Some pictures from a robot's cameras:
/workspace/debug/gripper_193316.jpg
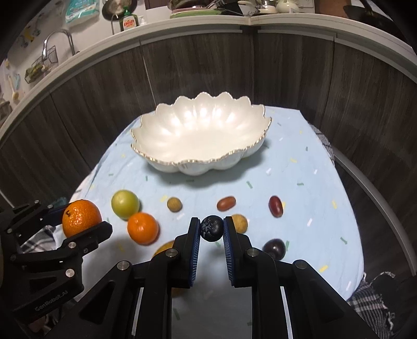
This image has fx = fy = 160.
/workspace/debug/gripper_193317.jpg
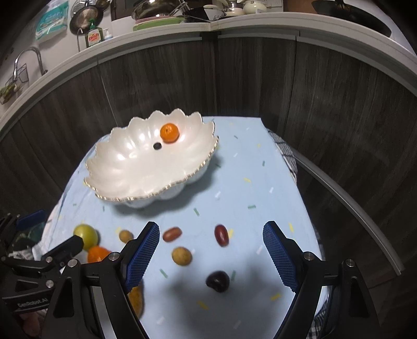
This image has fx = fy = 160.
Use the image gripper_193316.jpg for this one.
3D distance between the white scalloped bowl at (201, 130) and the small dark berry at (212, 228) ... 0.311 m.
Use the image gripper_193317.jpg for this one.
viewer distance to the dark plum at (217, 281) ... 0.164 m.
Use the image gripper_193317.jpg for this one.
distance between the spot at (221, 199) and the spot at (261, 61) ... 0.408 m.
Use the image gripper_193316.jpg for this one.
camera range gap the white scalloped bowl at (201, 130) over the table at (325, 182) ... 0.144 m.
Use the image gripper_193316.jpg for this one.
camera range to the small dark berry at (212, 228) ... 0.114 m.
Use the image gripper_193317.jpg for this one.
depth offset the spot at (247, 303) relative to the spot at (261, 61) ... -0.204 m.
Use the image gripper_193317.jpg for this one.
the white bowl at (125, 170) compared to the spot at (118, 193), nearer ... The spot at (118, 193).
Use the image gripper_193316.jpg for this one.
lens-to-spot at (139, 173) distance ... 0.309 m.
